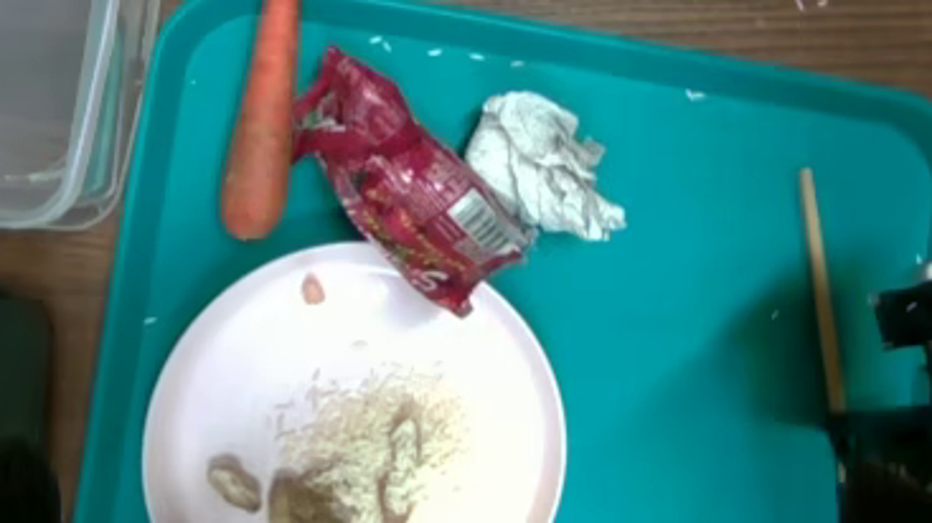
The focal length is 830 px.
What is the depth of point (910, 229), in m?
0.429
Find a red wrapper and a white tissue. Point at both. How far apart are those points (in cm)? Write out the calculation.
Red wrapper: at (425, 209), depth ≈ 37.3 cm
White tissue: at (532, 161), depth ≈ 36.4 cm
Difference in the image plane ≈ 5.2 cm
Depth difference = 37.3 - 36.4 = 0.9 cm
Total distance = sqrt(difference in the image plane^2 + depth difference^2) = sqrt(5.2^2 + 0.9^2) = 5.3 cm
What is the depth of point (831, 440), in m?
0.404
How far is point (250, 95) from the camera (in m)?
0.360
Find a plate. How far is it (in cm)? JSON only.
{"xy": [278, 354], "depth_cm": 37.6}
